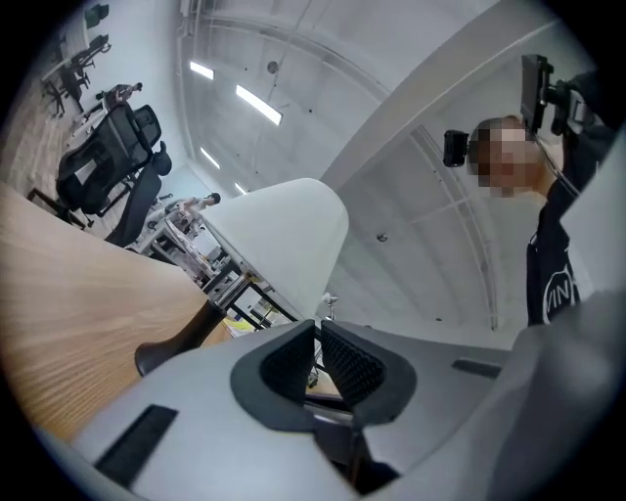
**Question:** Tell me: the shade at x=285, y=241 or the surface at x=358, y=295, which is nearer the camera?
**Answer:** the shade at x=285, y=241

